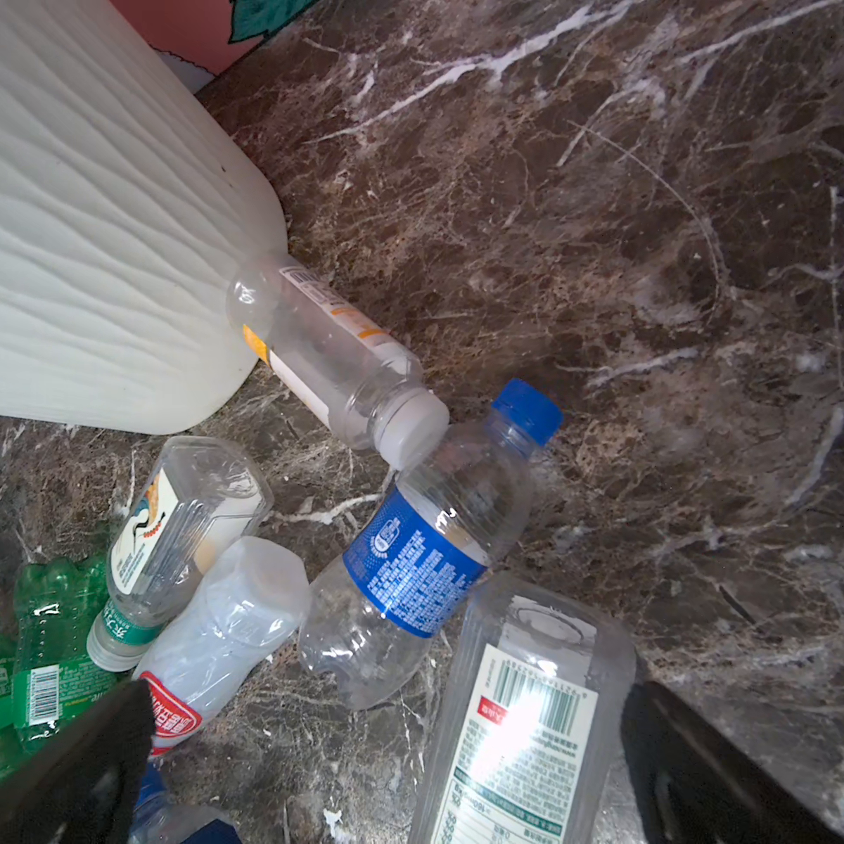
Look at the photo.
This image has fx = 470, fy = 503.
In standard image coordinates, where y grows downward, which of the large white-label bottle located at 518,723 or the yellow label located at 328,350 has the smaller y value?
the yellow label
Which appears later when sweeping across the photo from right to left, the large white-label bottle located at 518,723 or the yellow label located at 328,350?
the yellow label
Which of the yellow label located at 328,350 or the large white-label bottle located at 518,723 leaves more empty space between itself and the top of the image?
the large white-label bottle
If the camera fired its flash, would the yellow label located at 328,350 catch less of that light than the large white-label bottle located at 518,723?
yes
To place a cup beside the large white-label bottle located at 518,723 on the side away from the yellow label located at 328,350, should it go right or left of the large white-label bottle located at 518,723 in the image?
right
